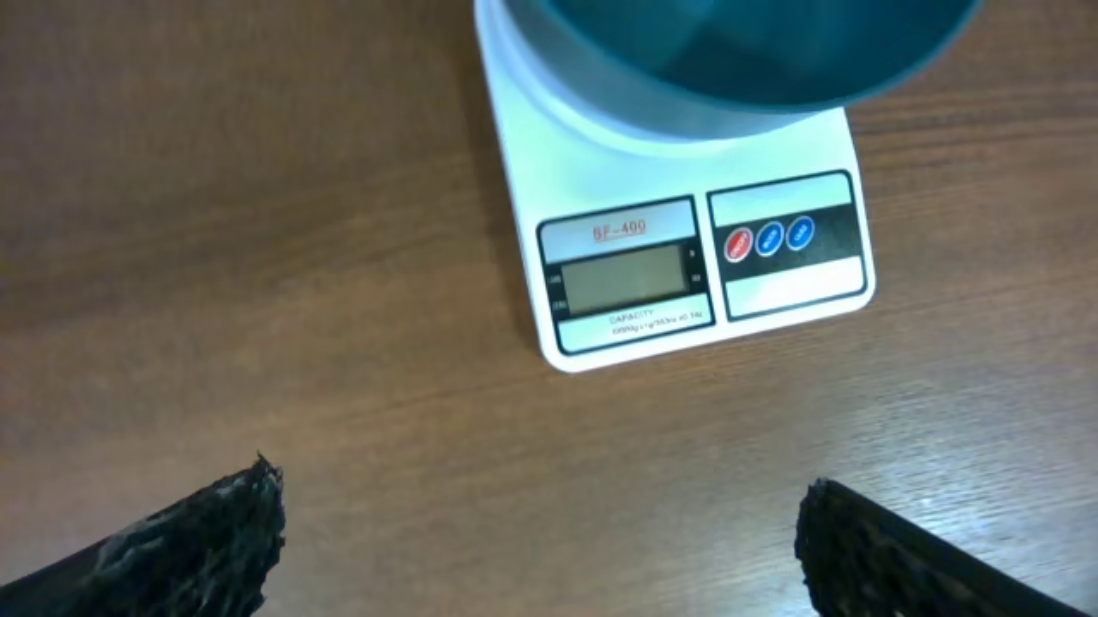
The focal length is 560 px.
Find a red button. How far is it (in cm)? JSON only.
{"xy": [738, 245], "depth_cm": 23.6}
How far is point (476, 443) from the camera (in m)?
0.234
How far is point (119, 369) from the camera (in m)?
0.220
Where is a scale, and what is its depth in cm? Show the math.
Position in the image: (695, 237)
Edges: (510, 189), (847, 123)
Span in the image = sqrt((847 - 510)^2 + (189 - 123)^2) = 343 px
Actual span: about 15.2 cm
Depth = focal length * actual span / span in the image = 560 * 15.2 / 343 = 24.8 cm
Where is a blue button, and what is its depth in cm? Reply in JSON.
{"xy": [802, 230], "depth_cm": 23.9}
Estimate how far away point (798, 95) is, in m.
0.206
